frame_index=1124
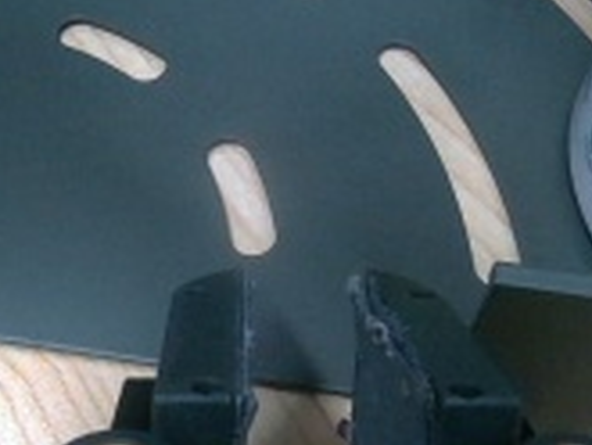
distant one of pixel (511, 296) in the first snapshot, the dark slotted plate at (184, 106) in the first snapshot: dark slotted plate at (184, 106) in the first snapshot
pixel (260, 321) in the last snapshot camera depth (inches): 4.9
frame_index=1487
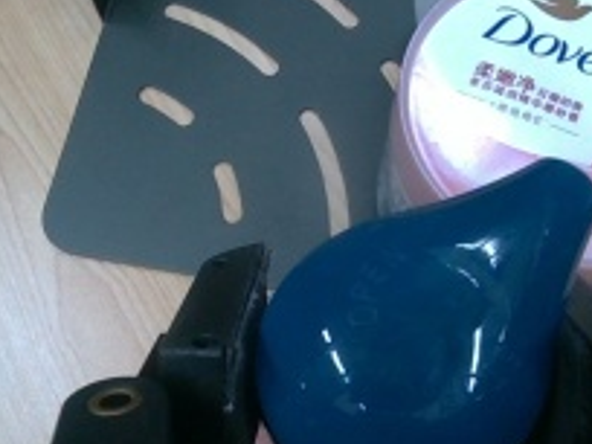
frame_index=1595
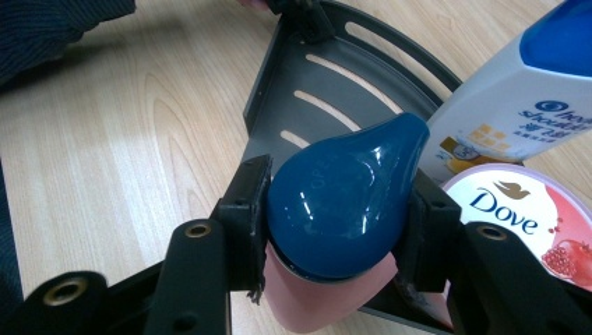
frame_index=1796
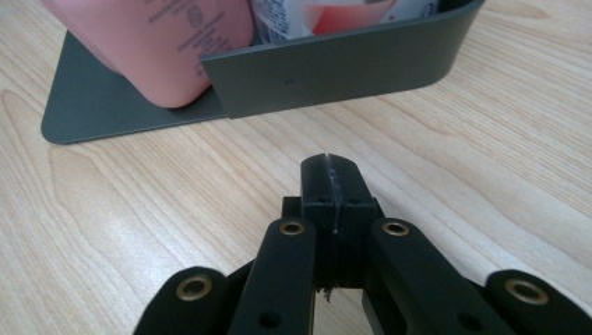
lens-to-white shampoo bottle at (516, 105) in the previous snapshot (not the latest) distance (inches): 5.2
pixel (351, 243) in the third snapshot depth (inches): 3.1
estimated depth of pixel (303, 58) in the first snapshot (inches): 6.3
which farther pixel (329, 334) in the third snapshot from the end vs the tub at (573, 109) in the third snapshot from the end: tub at (573, 109) in the third snapshot from the end
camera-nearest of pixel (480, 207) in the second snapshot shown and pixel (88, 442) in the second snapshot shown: pixel (88, 442) in the second snapshot shown
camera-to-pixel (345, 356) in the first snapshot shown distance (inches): 4.8
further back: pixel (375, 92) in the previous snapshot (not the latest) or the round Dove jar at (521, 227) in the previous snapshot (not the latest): pixel (375, 92) in the previous snapshot (not the latest)
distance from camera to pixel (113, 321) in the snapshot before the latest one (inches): 2.4
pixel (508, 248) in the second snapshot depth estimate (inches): 3.3
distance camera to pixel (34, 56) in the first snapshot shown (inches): 6.3
